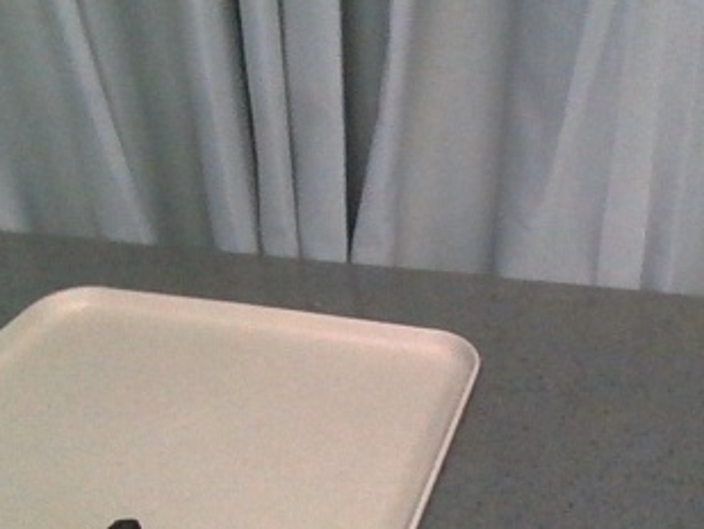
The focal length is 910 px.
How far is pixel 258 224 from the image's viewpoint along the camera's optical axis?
0.703 m

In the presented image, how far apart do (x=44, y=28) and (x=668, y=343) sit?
481 mm

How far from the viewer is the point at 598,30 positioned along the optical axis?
1.708 ft

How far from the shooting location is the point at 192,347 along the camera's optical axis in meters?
0.596

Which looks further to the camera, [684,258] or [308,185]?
[308,185]

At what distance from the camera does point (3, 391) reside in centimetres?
56.4

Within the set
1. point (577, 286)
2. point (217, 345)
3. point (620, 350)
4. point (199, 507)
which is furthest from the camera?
point (577, 286)

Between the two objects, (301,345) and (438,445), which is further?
(301,345)

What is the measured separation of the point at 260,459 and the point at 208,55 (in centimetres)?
28.6

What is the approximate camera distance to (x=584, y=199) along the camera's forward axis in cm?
58.7

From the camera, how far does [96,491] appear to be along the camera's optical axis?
47.3 centimetres

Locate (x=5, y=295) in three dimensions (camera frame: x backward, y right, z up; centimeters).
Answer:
(-68.4, -24.9, -2.4)

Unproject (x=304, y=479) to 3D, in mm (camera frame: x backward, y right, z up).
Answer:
(-469, -25, -112)

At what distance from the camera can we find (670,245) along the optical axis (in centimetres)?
59.3

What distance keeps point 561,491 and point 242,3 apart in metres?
0.371

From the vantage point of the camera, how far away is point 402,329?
577mm

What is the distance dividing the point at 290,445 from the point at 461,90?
26.0cm

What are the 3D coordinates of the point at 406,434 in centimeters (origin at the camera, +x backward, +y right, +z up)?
(-49.5, 3.0, -9.4)

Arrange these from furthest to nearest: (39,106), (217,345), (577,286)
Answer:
(39,106) > (577,286) > (217,345)

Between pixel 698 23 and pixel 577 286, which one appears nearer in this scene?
pixel 698 23

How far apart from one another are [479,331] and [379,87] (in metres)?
0.175

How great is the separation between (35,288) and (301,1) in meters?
0.287

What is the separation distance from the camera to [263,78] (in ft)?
2.059
